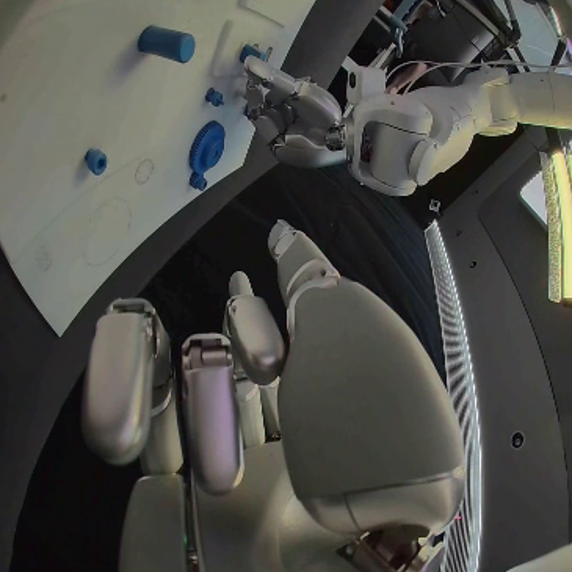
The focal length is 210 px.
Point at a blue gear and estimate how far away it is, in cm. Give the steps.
Position in the image: (209, 144)
Endpoints: (190, 183), (219, 124)
Span in the image = sqrt((219 - 190)^2 + (183 - 124)^2) = 66 px
Physical span ≈ 7.6 cm
Depth = focal length * physical span / span in the image = 210 * 7.6 / 66 = 24.2 cm
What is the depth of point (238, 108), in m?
0.243
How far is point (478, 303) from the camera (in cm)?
140.0
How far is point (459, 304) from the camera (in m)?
1.578
